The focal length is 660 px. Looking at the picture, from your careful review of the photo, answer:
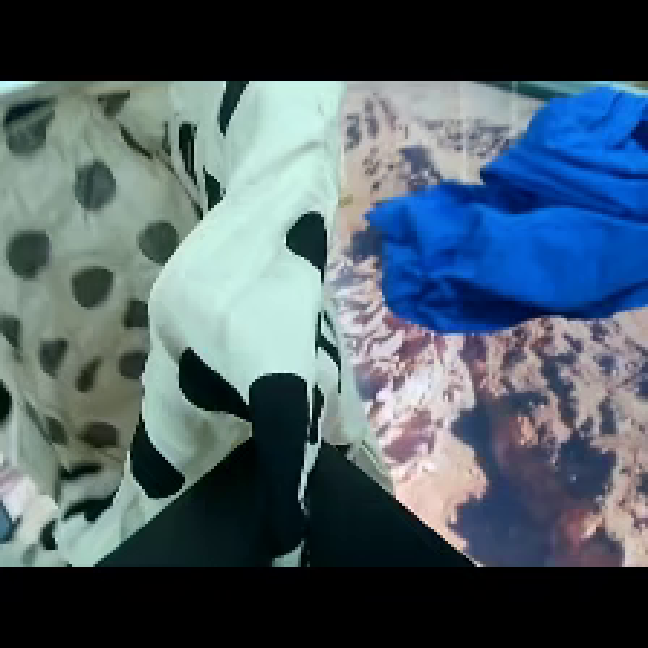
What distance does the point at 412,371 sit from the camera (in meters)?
0.660

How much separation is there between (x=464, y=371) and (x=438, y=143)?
1.436ft

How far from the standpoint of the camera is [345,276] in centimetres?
78.3

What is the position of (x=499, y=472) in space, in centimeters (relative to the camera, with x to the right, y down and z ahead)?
(18.3, 9.6, 56.0)

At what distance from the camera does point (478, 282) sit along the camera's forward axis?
67.6cm

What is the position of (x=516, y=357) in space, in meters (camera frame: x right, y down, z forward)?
(0.228, -0.002, 0.645)

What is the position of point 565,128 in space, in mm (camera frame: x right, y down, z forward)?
(306, -248, 719)

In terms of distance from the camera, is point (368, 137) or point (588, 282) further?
point (368, 137)

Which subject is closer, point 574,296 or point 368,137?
point 574,296

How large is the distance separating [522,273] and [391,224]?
0.183 metres

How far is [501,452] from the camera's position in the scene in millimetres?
573

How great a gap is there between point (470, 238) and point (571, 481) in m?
0.284

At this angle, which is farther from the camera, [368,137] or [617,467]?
[368,137]

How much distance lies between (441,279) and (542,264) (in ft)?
0.335

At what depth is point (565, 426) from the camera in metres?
0.578

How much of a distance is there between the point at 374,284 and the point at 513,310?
0.159m

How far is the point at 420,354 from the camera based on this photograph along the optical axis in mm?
674

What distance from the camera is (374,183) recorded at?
0.904 metres

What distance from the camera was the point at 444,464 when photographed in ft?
1.893

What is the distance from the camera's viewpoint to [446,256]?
2.361 ft

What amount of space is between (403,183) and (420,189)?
0.095 feet
